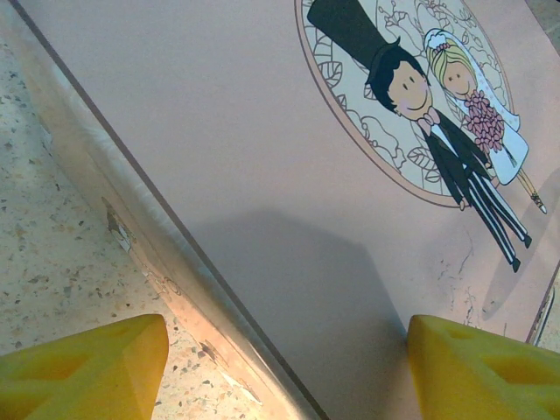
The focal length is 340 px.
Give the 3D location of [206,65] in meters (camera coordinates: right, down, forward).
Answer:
(-0.018, -0.036, 0.085)

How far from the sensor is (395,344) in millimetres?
91

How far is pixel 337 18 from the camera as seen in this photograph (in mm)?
113

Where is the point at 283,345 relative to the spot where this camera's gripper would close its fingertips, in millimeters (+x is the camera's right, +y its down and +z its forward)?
(-1, -4, -17)

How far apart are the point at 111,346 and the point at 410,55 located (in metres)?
0.133

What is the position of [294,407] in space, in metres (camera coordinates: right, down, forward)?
(0.003, 0.045, 0.076)

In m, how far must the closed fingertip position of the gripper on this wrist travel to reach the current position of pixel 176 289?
0.034

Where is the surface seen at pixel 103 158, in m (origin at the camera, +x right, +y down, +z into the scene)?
(-0.038, -0.011, 0.074)

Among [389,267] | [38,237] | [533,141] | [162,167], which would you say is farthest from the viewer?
[533,141]

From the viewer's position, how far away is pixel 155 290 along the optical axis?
0.469ft

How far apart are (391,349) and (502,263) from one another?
62 millimetres

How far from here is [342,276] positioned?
8.8cm

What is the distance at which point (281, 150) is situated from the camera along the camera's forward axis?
8.9 centimetres

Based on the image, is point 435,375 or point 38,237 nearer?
point 435,375

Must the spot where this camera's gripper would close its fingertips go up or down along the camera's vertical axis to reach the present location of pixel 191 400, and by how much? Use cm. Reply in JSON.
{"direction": "down", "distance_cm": 4.5}

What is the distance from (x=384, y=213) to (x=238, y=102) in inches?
2.04

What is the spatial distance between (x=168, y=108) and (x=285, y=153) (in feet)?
0.100

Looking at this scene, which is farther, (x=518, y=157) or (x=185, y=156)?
(x=518, y=157)

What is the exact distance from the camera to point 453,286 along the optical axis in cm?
10.7

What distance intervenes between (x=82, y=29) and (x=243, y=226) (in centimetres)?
5.6

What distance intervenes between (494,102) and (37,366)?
0.181m

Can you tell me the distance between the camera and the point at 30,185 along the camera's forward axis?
0.442 feet

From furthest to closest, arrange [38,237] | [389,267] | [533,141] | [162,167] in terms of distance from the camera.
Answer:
[533,141]
[38,237]
[389,267]
[162,167]

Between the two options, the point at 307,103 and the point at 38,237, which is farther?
the point at 38,237

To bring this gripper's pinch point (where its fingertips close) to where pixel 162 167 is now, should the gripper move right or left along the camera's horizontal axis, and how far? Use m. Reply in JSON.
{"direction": "left", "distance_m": 0.027}

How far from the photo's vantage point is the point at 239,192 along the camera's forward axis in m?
0.080

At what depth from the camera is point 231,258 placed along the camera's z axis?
0.248ft
